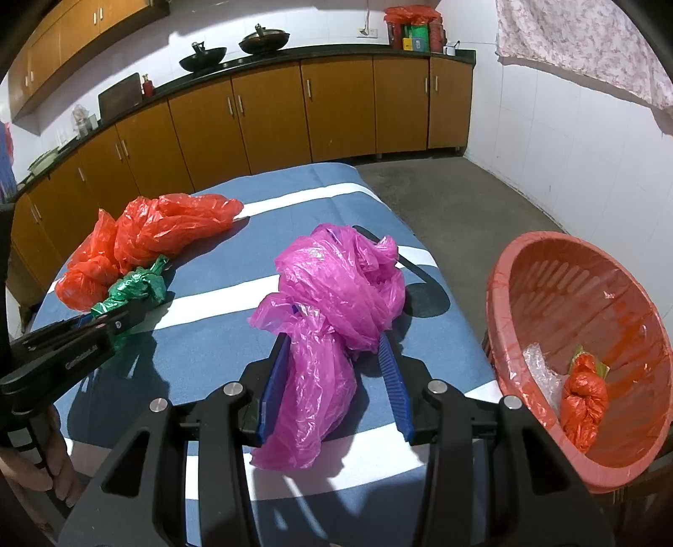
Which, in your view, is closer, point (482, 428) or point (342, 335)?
point (482, 428)

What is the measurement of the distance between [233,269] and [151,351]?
0.100 meters

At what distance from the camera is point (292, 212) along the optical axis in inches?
10.38

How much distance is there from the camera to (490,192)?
1.252m

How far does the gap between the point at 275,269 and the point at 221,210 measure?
0.091 metres

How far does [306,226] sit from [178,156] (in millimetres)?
1426

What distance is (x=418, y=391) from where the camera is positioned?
7.6cm

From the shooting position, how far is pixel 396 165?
4.989 ft

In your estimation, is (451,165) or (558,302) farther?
(451,165)

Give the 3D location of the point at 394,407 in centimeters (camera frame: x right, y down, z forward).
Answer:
(2.1, 4.8, 8.2)

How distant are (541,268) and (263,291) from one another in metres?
0.296

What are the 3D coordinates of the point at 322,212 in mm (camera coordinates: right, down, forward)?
(-14, -61, 256)

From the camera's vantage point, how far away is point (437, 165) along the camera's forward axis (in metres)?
1.511

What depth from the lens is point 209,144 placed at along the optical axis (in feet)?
3.934

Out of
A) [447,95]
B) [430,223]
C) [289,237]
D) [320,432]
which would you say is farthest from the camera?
[447,95]

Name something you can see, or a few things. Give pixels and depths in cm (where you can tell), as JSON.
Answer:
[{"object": "small red knotted bag", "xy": [584, 396]}, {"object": "pink plastic bag", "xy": [336, 295], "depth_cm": 11.1}, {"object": "red plastic basket", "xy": [547, 269], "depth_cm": 23.4}, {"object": "green bag", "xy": [134, 290], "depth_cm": 16.3}]

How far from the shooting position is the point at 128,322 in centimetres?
13.8

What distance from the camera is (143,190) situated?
4.014 feet
